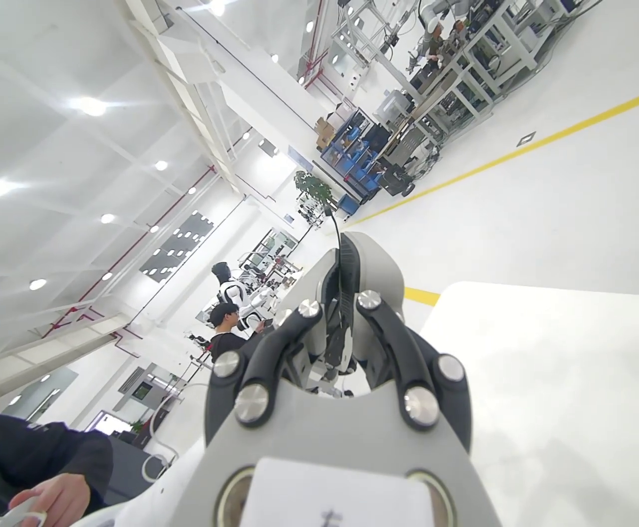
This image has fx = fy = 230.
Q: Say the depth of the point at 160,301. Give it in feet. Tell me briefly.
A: Estimated at 21.1 ft.
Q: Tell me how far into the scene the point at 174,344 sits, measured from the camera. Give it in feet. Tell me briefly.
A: 21.0 ft.
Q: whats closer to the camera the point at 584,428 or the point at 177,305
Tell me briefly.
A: Looks like the point at 584,428.
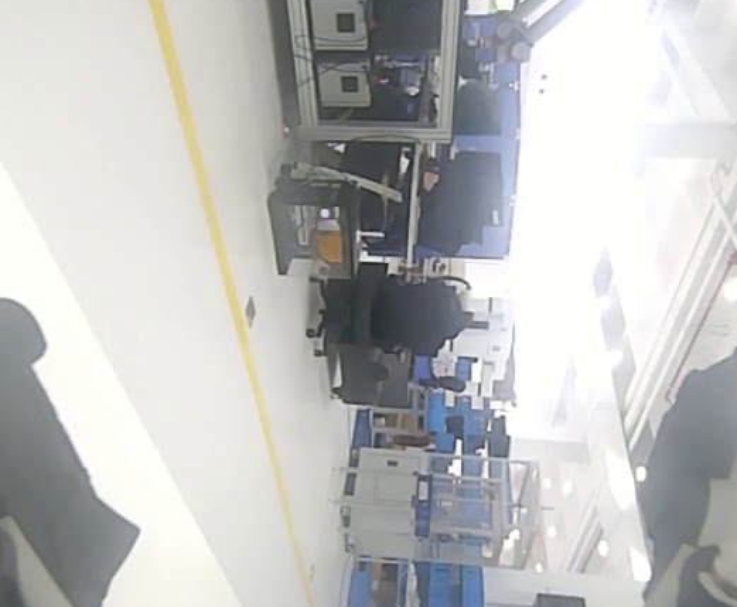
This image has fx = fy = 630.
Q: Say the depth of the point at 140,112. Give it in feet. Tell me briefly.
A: Estimated at 6.1 ft.
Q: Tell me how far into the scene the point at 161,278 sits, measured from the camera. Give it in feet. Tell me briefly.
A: 6.8 ft.
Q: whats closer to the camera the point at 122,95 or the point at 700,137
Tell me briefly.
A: Looks like the point at 122,95.
